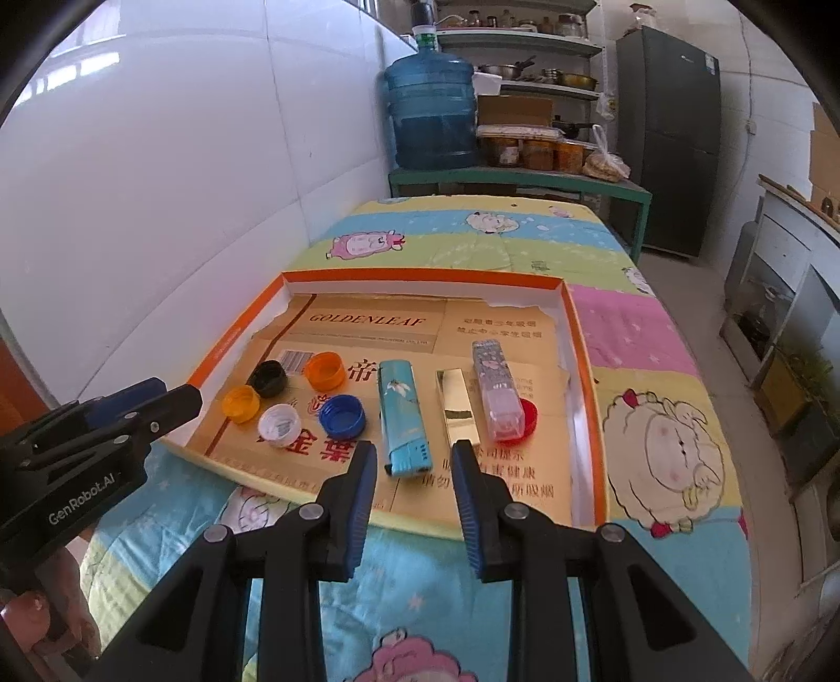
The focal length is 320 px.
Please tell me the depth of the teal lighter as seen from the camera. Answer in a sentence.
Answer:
The distance from the camera to the teal lighter is 7.1 inches.
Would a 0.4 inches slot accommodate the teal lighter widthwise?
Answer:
No
